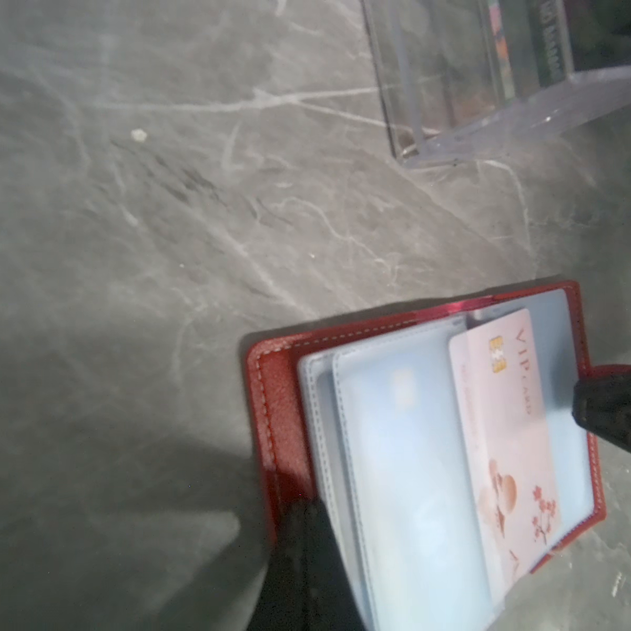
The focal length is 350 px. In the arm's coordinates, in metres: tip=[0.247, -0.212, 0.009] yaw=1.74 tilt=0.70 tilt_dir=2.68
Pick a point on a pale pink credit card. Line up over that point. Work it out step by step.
Pale pink credit card: at (494, 360)
Going straight down, the gripper lands at: (299, 514)
Gap right in the picture ≈ 0.078 m
Gap up in the picture ≈ 0.038 m
Picture right, in the arm's axes = (cos(yaw), sin(yaw)) = (cos(1.74), sin(1.74)) = (-0.168, 0.986)
Picture up, in the arm's axes = (-sin(yaw), cos(yaw)) = (-0.986, -0.168)
Move = gap right × picture right + gap up × picture up = 0.078 × (-0.168, 0.986) + 0.038 × (-0.986, -0.168) = (-0.051, 0.071) m
New position = tip + move = (0.247, -0.212) + (-0.051, 0.071) = (0.196, -0.141) m
Length of the move = √((-0.051)² + 0.071²) = 0.087 m
Lined up to begin with (within 0.02 m)? 0.087 ≥ 0.02, so no
